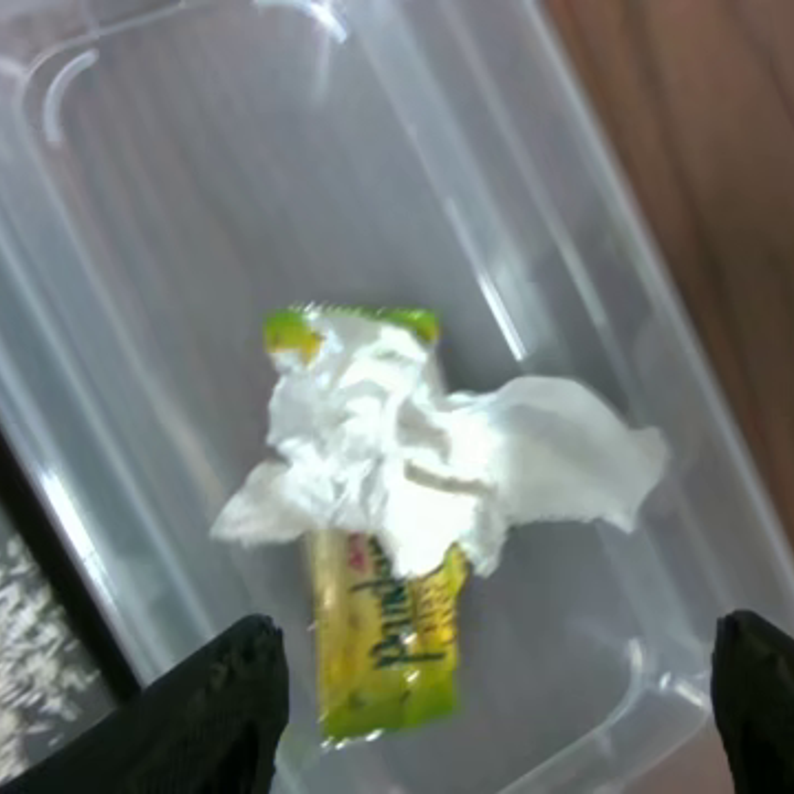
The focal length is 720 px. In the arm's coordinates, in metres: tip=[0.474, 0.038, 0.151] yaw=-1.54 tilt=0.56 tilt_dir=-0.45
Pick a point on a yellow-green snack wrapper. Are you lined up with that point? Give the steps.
Yellow-green snack wrapper: at (387, 618)
Where the gripper would land: (374, 526)
Error right in the picture ≈ 0.006 m
Error up in the picture ≈ -0.030 m
Picture right, in the arm's axes = (cos(yaw), sin(yaw)) = (cos(-1.54), sin(-1.54)) = (0.031, -1.000)
Picture up, in the arm's axes = (-sin(yaw), cos(yaw)) = (1.000, 0.031)
Move = error right × picture right + error up × picture up = 0.006 × (0.031, -1.000) + (-0.030) × (1.000, 0.031) = (-0.030, -0.007) m
New position = tip + move = (0.474, 0.038) + (-0.030, -0.007) = (0.444, 0.031) m
Length of the move = √((-0.030)² + (-0.007)²) = 0.031 m
Lined up (within 0.02 m)? 0.031 ≥ 0.02, so no
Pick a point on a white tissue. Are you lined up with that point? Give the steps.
White tissue: at (422, 466)
Where the gripper would land: (374, 526)
Error right in the picture ≈ 0.014 m
Error up in the picture ≈ 0.018 m
Picture right, in the arm's axes = (cos(yaw), sin(yaw)) = (cos(-1.54), sin(-1.54)) = (0.031, -1.000)
Picture up, in the arm's axes = (-sin(yaw), cos(yaw)) = (1.000, 0.031)
Move = error right × picture right + error up × picture up = 0.014 × (0.031, -1.000) + 0.018 × (1.000, 0.031) = (0.018, -0.013) m
New position = tip + move = (0.474, 0.038) + (0.018, -0.013) = (0.492, 0.025) m
Length of the move = √(0.018² + (-0.013)²) = 0.022 m
Lined up (within 0.02 m)? 0.022 ≥ 0.02, so no
